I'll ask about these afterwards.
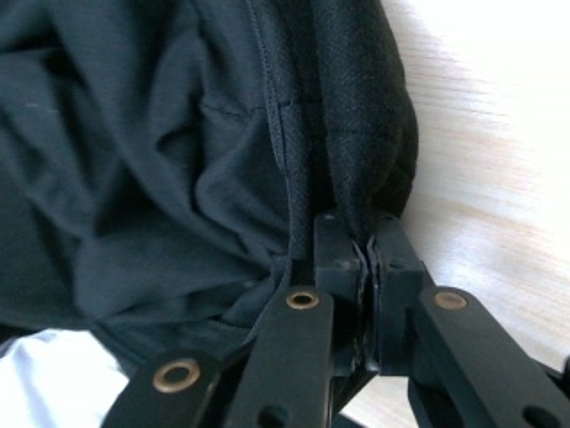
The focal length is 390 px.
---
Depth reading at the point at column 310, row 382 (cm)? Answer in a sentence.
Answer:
The point at column 310, row 382 is at a depth of 5.3 cm.
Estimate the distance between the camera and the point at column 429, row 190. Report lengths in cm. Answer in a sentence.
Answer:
Relative to the camera, the point at column 429, row 190 sits at a depth of 14.1 cm.
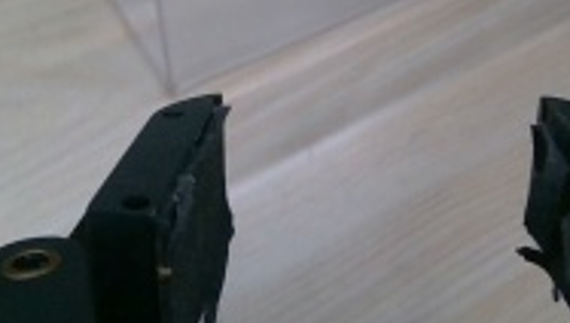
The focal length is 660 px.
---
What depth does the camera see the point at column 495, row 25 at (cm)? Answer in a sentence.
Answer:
From where the picture was taken, the point at column 495, row 25 is about 21.6 cm away.
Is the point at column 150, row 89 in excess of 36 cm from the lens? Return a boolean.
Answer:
false
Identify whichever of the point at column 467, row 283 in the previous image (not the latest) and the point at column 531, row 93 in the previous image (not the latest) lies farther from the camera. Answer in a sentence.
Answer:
Comparing how far the point at column 467, row 283 in the previous image (not the latest) and the point at column 531, row 93 in the previous image (not the latest) are from the camera, the farther is the point at column 467, row 283 in the previous image (not the latest).
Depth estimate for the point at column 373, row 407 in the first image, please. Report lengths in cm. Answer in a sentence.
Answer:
The estimated depth of the point at column 373, row 407 in the first image from the camera is 17.5 cm.
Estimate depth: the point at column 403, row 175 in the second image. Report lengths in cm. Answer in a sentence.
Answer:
From the lens, the point at column 403, row 175 in the second image is about 18.5 cm away.
